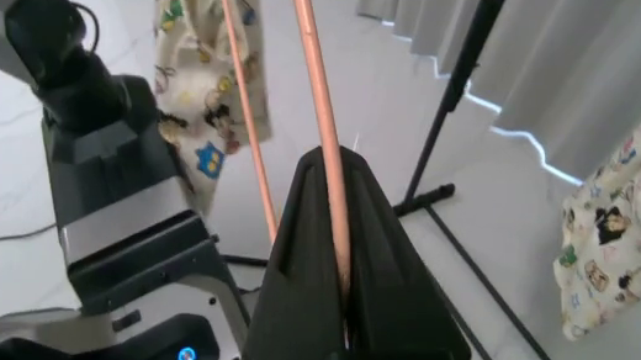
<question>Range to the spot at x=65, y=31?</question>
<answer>approximately 38.9 cm</answer>
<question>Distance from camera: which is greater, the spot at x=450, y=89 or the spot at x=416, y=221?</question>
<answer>the spot at x=416, y=221</answer>
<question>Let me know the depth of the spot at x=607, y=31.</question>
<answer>approximately 115.4 cm</answer>
